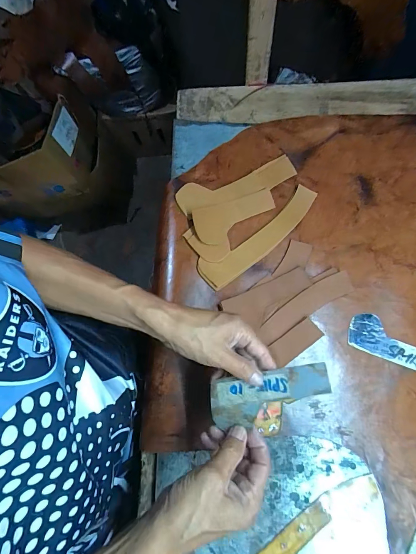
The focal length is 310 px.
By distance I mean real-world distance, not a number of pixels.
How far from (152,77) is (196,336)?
121.1 cm

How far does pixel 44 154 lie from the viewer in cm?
111.1

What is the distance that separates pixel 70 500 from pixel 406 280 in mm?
477

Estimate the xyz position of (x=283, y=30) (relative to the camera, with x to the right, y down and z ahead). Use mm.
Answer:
(285, -926, 1145)

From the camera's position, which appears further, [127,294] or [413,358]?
[413,358]

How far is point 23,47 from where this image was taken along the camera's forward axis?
3.963 feet

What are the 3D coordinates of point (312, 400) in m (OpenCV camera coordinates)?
(0.142, 0.167, 0.413)

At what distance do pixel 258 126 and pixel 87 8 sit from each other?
0.89 m

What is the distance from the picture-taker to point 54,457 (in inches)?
8.85

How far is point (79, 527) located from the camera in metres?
0.27

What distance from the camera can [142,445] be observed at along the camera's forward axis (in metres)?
0.41

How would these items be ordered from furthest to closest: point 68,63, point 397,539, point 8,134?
point 8,134
point 68,63
point 397,539

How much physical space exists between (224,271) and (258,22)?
37.2 centimetres

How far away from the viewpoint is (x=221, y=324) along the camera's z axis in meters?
0.32

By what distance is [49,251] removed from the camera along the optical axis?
33.1 cm

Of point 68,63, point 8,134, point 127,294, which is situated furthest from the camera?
point 8,134

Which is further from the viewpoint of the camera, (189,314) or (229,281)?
(229,281)

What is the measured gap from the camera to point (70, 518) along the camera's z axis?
0.26m

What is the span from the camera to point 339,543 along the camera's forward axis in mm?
372

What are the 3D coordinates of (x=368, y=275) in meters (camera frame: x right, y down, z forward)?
(0.235, -0.002, 0.447)

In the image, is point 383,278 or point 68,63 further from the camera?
point 68,63

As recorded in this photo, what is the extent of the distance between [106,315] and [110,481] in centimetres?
17.5

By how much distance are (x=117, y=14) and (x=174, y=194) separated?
2.852 feet
